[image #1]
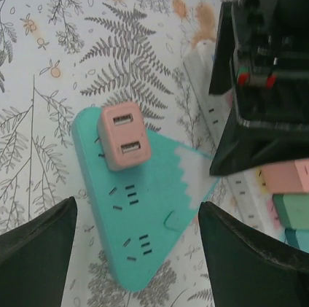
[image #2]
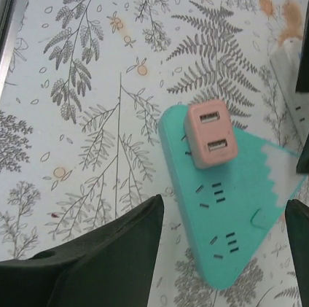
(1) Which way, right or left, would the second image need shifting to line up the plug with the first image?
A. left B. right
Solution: A.
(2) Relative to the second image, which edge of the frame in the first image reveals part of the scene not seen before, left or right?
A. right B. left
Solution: A.
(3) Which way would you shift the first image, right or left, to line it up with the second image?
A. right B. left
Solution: A.
